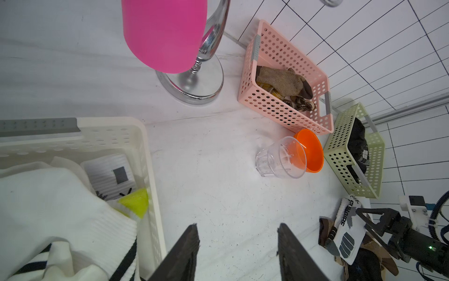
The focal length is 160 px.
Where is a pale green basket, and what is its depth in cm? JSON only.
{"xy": [339, 157], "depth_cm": 50.1}
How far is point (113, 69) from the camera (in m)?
0.271
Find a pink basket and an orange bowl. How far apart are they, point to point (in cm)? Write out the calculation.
Pink basket: at (270, 51), depth ≈ 47.3 cm
Orange bowl: at (311, 143), depth ≈ 45.2 cm
Offset in the image plane ≈ 28.3 cm
Depth offset = 47.3 - 45.2 = 2.1 cm
Straight-line distance = √(offset in the image plane² + depth offset²) = √(28.3² + 2.1²) = 28.4 cm
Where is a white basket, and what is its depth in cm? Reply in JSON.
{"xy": [108, 136], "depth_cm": 19.8}
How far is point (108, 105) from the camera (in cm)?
25.3
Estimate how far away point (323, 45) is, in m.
0.473
